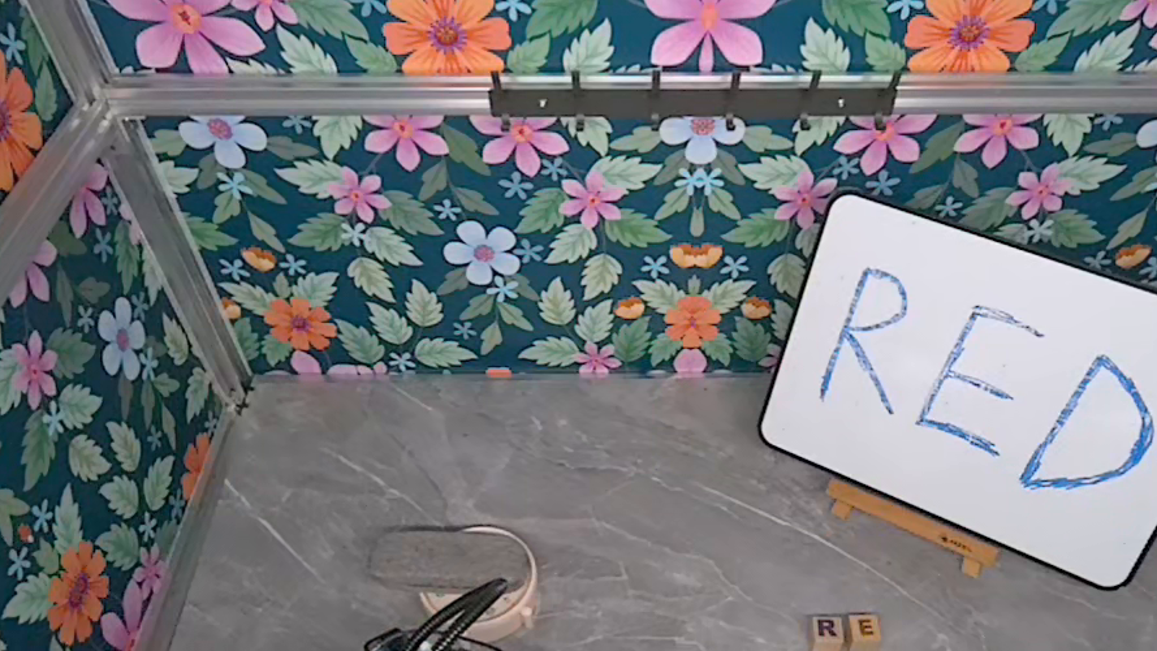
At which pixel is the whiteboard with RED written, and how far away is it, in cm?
(1057, 414), 93.6 cm
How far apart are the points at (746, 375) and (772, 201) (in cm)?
25.5
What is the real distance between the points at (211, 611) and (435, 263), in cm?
46.2
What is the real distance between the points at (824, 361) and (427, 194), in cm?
47.4
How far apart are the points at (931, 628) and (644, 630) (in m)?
0.301
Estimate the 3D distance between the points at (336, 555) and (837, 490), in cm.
56.4
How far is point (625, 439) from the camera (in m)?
1.166
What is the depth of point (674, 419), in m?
1.196
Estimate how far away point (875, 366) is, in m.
1.005
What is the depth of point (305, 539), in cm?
108.0
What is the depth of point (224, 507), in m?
1.109
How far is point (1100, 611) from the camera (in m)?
1.017
